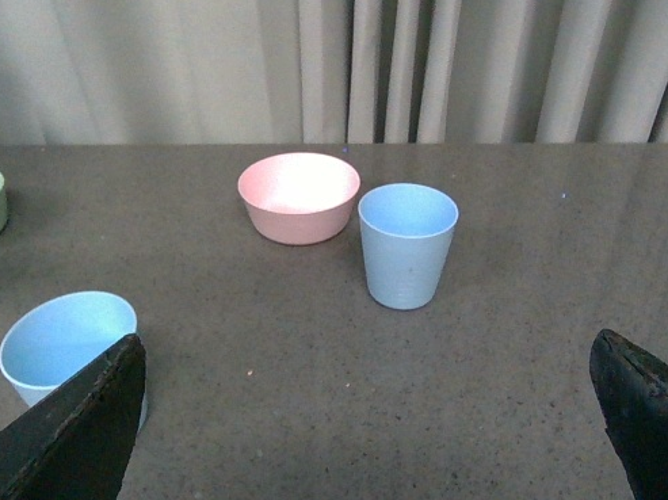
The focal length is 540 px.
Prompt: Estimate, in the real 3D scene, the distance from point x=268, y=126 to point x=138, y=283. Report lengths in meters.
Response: 0.312 meters

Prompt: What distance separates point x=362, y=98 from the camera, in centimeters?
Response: 67.3 centimeters

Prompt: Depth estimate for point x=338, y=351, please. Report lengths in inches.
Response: 16.2 inches

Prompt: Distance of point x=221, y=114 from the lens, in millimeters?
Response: 698 millimeters

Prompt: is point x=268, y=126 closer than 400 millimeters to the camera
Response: No

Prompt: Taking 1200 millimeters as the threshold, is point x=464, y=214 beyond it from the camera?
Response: No

